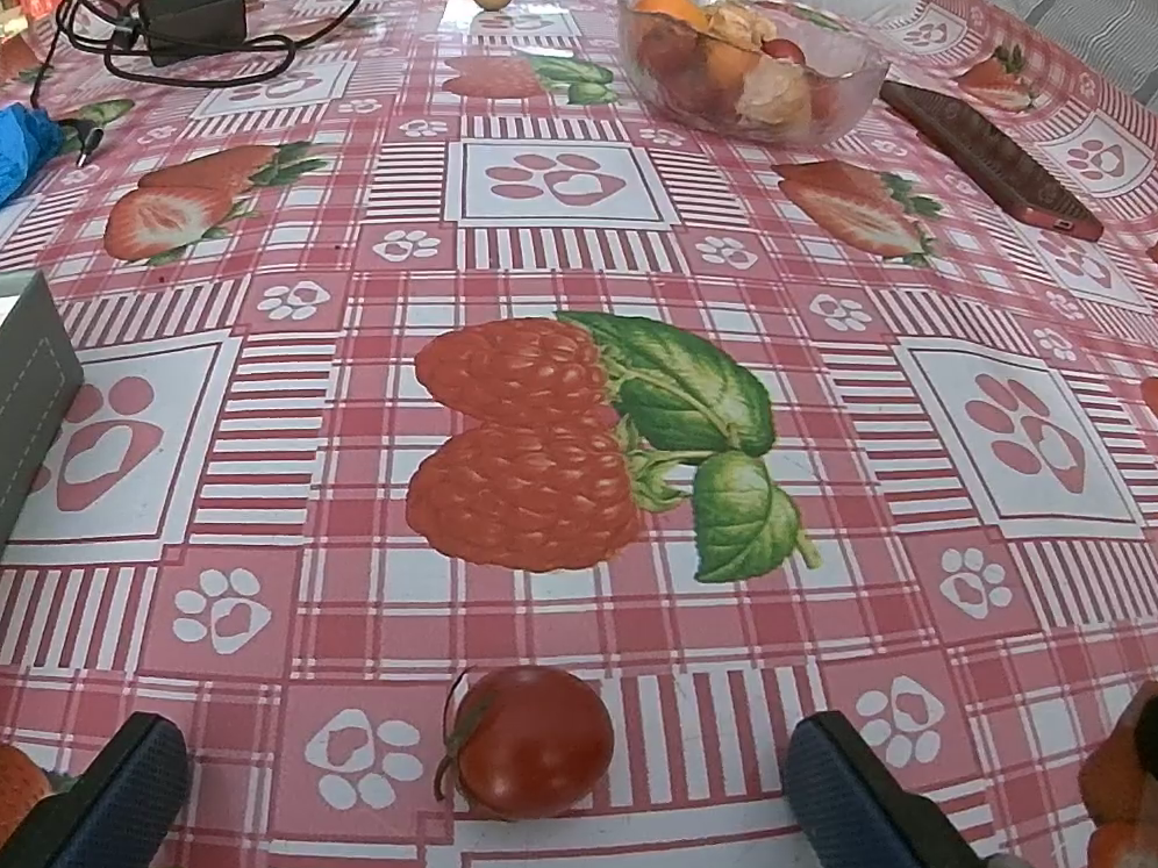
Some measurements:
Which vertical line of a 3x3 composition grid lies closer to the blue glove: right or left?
left
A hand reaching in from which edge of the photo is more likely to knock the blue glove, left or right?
left
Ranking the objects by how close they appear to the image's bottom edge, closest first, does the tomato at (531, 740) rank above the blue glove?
yes
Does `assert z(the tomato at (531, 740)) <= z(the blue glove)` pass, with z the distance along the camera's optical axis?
yes
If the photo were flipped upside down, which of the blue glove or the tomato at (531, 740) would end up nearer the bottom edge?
the blue glove
